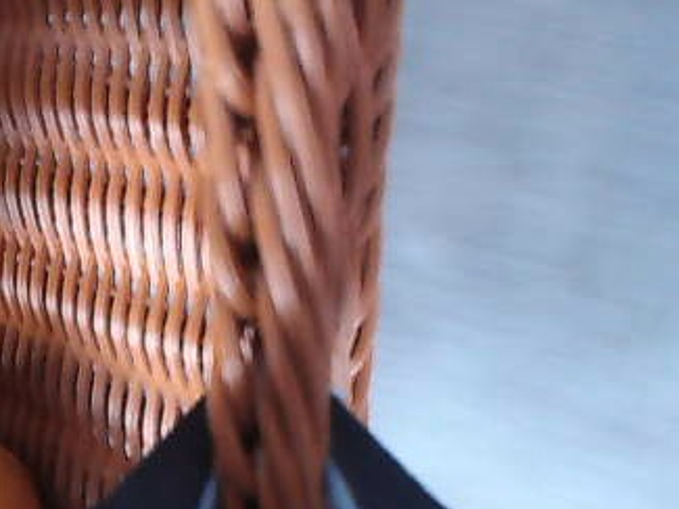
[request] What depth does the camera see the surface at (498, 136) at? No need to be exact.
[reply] 261 mm
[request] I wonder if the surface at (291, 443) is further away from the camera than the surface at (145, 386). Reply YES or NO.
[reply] NO
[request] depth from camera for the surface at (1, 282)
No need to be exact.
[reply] 206 mm
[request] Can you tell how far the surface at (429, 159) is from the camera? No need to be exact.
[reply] 272 mm
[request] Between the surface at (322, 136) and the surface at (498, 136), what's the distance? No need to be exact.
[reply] 170 mm
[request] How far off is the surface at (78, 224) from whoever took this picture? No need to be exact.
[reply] 188 mm
